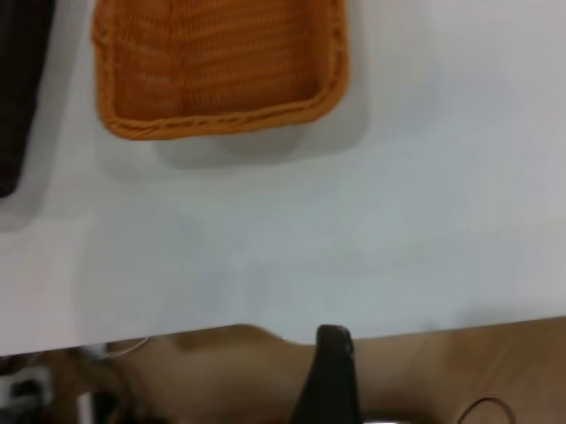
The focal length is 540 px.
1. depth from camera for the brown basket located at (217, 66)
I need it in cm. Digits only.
50.3
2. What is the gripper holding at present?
Nothing.
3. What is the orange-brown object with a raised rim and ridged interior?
It is an empty basket.
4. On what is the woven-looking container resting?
On a white tabletop.
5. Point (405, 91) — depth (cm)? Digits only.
45.5
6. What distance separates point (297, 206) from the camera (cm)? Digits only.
46.1
